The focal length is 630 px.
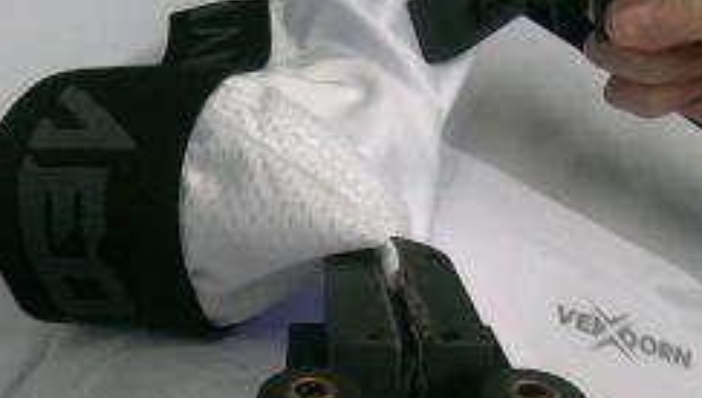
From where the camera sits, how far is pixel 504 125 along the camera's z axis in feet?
1.067

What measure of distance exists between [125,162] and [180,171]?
0.073 ft

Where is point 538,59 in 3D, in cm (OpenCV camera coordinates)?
(11.3, -8.4, 39.4)

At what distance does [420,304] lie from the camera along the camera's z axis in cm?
9.2

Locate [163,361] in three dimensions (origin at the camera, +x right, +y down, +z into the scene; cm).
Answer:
(-4.4, 3.8, 14.3)

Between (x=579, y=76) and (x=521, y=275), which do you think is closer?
(x=521, y=275)

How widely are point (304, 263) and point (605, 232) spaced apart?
22.7cm

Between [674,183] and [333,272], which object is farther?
[674,183]

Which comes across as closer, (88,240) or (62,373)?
(88,240)

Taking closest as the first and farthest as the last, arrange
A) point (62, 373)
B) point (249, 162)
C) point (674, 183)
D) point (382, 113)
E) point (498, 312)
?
point (249, 162)
point (62, 373)
point (382, 113)
point (498, 312)
point (674, 183)

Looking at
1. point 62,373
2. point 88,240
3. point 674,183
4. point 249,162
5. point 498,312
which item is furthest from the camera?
point 674,183

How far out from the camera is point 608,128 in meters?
0.374

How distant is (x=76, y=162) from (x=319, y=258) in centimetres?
4.7

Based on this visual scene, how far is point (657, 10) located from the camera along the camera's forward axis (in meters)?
0.235

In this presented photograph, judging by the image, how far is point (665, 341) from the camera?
0.872 ft

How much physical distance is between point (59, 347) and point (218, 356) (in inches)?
1.67

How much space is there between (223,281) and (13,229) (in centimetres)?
4.3

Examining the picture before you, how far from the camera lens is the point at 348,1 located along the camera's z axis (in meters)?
0.200

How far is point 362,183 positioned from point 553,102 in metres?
0.277

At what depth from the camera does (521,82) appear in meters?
0.365

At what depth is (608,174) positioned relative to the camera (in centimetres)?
33.9

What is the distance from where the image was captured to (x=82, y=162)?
112mm

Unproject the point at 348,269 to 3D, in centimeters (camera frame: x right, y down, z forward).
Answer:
(-0.1, 1.2, 10.5)
